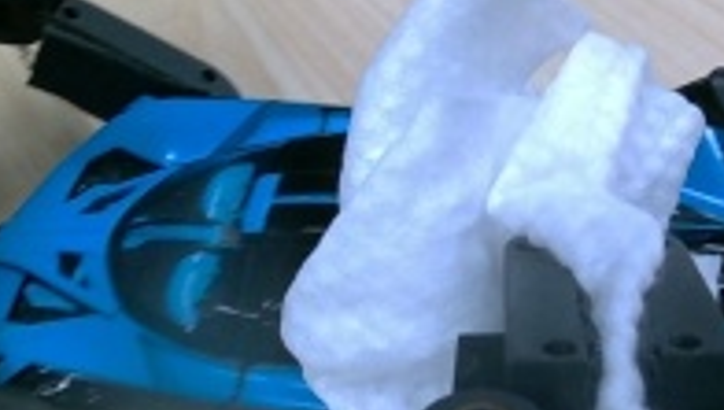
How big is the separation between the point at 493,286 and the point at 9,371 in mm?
86

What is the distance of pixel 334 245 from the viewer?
0.10 m

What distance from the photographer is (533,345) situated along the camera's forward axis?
69mm

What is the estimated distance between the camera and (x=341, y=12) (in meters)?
0.21

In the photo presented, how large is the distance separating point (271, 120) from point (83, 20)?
0.138 ft

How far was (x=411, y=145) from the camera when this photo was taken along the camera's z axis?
9.5 centimetres

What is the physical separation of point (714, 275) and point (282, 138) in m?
0.08

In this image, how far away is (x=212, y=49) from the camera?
0.706 feet

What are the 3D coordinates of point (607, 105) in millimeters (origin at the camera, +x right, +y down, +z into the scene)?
(28, -11, 88)

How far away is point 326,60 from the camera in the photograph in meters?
0.20

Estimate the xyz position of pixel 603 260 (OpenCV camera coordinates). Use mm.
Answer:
(24, 5, 76)

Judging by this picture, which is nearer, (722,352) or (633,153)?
(722,352)

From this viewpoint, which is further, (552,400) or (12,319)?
(12,319)

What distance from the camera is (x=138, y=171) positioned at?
0.16 meters

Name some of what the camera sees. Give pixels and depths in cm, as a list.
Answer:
- white wipe (474, 227): 9.1 cm

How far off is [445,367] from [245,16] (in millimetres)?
148

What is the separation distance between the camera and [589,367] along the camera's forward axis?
0.07 metres

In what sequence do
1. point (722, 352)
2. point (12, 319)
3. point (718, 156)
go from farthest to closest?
point (12, 319)
point (718, 156)
point (722, 352)
